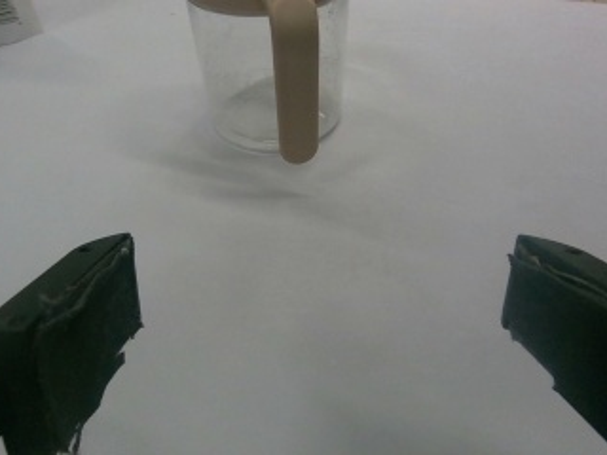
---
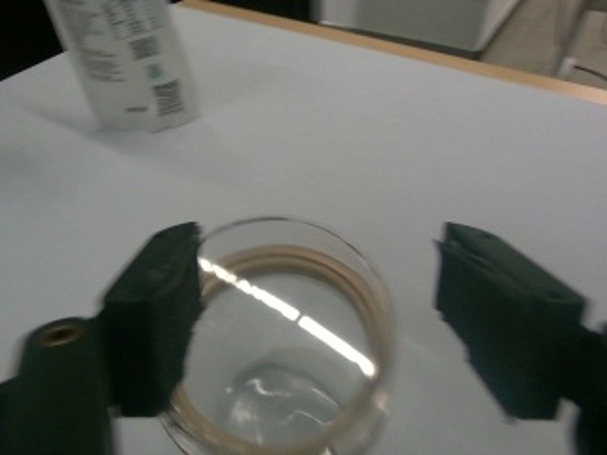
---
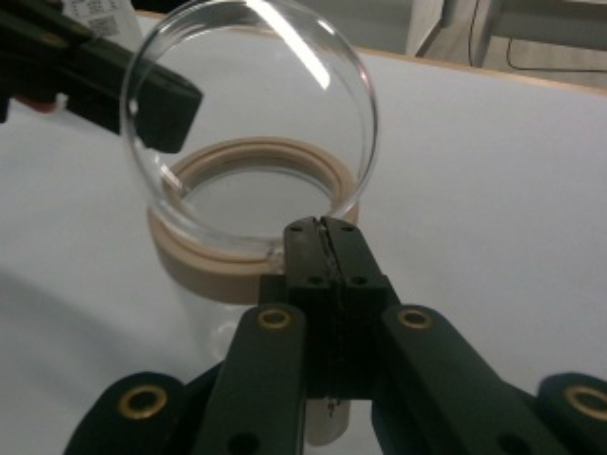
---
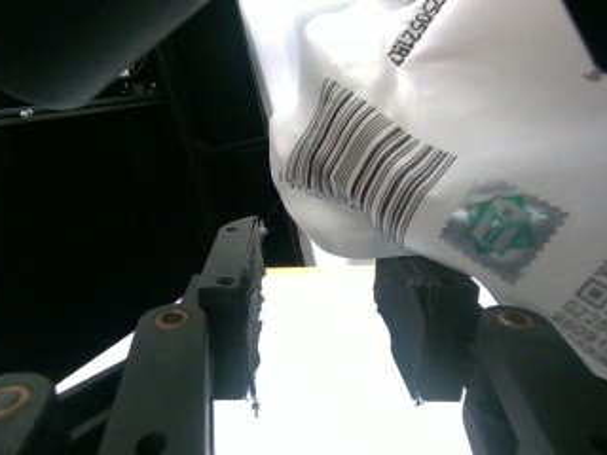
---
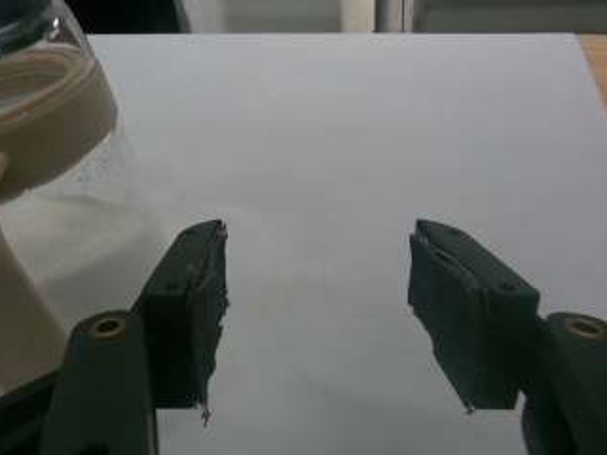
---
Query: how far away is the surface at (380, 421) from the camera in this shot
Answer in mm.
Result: Approx. 130 mm.
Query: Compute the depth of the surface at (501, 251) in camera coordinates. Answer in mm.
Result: Approx. 176 mm.
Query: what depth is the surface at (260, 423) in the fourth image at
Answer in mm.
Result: Approx. 290 mm.
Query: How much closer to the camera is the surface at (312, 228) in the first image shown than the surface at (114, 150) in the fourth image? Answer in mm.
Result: 979 mm.
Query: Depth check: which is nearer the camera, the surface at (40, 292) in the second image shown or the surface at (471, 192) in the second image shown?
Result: The surface at (40, 292) in the second image shown.
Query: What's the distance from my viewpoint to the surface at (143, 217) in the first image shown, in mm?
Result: Approx. 198 mm.
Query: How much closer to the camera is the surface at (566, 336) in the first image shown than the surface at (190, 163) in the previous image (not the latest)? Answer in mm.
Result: 1241 mm.
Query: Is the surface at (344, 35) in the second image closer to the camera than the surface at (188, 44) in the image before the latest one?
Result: Yes.
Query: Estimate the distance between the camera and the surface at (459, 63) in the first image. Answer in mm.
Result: Approx. 297 mm.
